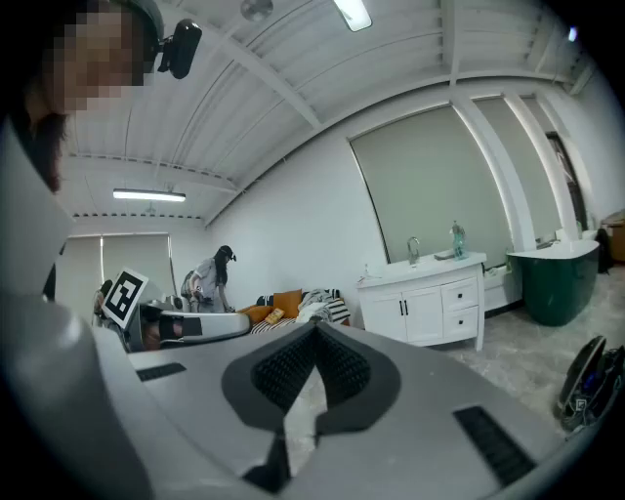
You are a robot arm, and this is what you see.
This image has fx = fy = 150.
which is nearer, the spot at pixel 429,217 or the spot at pixel 198,196
Answer in a sentence. Answer: Looking at the spot at pixel 429,217 and the spot at pixel 198,196, the camera sits closer to the spot at pixel 429,217.
Measure the straight-line distance from the spot at pixel 320,209 to the spot at pixel 429,217. Answer in a sentence. Answer: The distance from the spot at pixel 320,209 to the spot at pixel 429,217 is 1.29 m.
In this picture, how far from the camera is the spot at pixel 234,136? Use a full sentence. Answer: The distance between the camera and the spot at pixel 234,136 comes out to 1.54 m.
